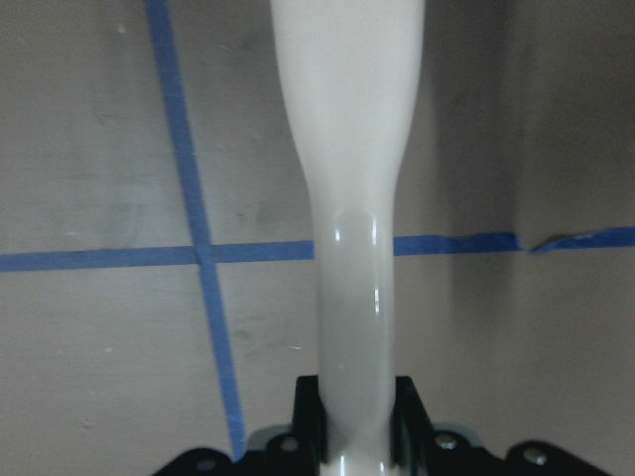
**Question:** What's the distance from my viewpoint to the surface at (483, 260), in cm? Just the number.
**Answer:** 22.3

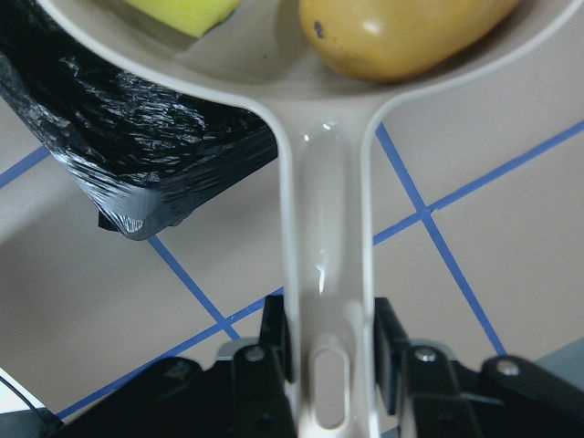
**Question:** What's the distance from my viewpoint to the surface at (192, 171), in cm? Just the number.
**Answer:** 29.2

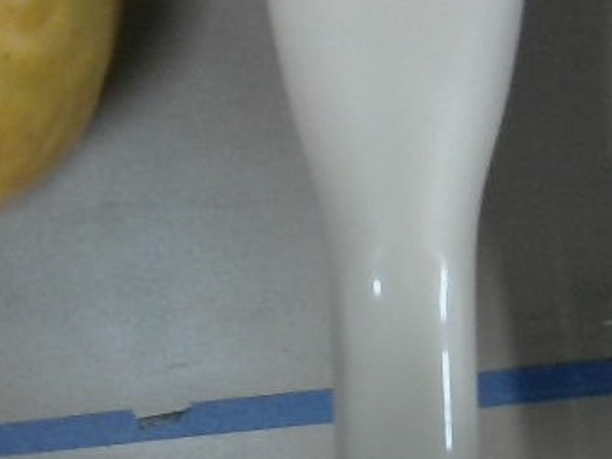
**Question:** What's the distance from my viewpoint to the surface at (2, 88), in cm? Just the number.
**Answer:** 14.7

